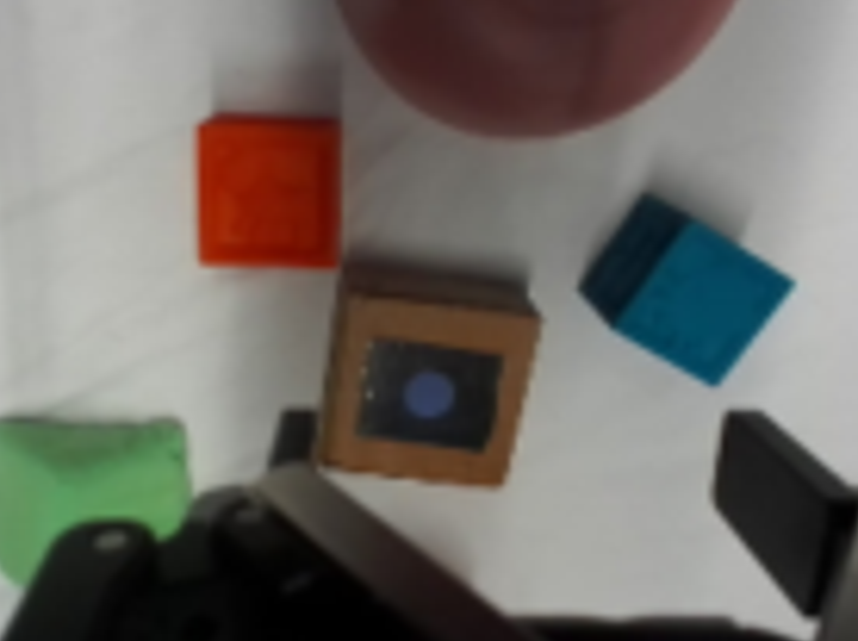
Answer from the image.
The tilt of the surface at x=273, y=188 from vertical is 85 degrees.
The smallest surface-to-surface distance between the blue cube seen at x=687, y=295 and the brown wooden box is 3cm.
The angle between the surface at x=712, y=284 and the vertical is 88 degrees.
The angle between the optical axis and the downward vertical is 19 degrees.
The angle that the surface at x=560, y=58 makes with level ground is 15 degrees.
